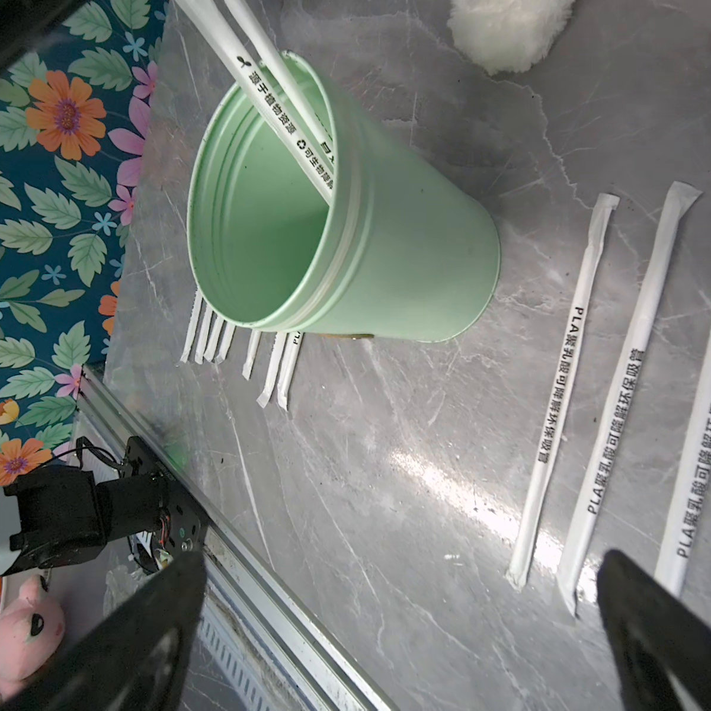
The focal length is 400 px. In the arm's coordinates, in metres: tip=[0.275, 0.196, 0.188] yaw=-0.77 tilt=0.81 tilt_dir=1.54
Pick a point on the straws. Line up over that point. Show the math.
Straws: at (629, 393)
Going straight down, the gripper lands at: (561, 464)
Offset right in the picture ~ 0.037 m
Offset up in the picture ~ 0.040 m
Picture right, in the arm's axes = (cos(yaw), sin(yaw)) = (cos(-0.77), sin(-0.77)) = (0.718, -0.696)
Picture up, in the arm's axes = (-sin(yaw), cos(yaw)) = (0.696, 0.718)
Move = offset right * picture right + offset up * picture up = 0.037 * (0.718, -0.696) + 0.040 * (0.696, 0.718) = (0.054, 0.003) m
Goal = tip + move = (0.275, 0.196) + (0.054, 0.003) = (0.329, 0.199) m
Length of the move = sqrt(0.054**2 + 0.003**2) = 0.054 m
Lined up before moving (within 0.02 m)? 0.054 >= 0.02, so no
